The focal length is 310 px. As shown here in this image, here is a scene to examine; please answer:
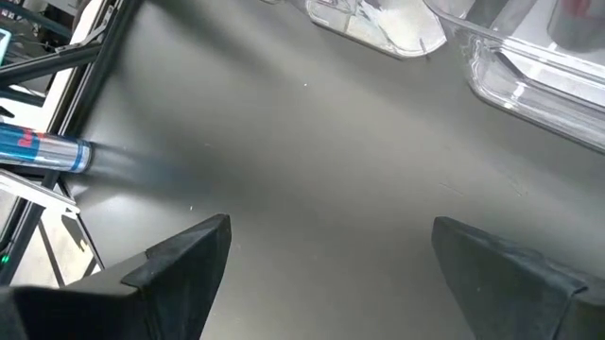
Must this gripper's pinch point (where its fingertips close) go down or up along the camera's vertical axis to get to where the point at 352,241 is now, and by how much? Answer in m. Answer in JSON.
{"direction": "down", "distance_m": 0.035}

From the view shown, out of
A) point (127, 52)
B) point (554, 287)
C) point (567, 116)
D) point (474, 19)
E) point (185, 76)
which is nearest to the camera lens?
point (554, 287)

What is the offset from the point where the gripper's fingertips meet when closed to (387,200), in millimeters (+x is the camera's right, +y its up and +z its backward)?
(52, -3, -120)

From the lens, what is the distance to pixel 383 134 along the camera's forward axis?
23.8 centimetres

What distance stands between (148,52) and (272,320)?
1.317 feet

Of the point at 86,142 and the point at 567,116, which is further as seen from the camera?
the point at 86,142

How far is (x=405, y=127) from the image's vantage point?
23.0cm

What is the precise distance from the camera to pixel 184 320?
0.246 ft

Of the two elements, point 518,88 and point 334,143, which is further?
point 334,143

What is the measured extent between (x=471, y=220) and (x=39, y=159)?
54.0 cm

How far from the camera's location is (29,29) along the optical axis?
2.316 metres

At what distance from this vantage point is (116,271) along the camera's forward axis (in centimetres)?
6.4

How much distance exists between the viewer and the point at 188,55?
0.391m

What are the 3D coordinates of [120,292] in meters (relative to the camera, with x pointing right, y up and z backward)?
(-0.033, -0.022, -0.055)

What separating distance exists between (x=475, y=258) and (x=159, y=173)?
37.5 centimetres

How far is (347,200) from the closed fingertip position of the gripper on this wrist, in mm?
138

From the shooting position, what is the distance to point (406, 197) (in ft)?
0.728

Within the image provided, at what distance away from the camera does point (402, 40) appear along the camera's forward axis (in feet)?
0.792

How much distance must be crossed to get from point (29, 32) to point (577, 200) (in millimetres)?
3280

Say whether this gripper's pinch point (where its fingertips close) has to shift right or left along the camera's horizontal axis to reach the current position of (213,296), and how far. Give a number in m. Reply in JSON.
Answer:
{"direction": "left", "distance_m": 0.038}

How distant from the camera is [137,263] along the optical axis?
2.68 inches

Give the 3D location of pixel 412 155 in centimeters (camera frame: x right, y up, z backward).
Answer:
(8.0, 1.2, -22.4)

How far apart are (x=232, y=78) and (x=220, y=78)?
1.9 centimetres

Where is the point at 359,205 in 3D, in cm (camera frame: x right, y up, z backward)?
(4.4, -2.6, -24.0)

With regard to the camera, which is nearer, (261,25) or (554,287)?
(554,287)

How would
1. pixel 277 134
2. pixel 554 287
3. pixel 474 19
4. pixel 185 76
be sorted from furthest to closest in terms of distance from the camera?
pixel 185 76 > pixel 277 134 > pixel 474 19 > pixel 554 287

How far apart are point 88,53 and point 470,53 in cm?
53.1
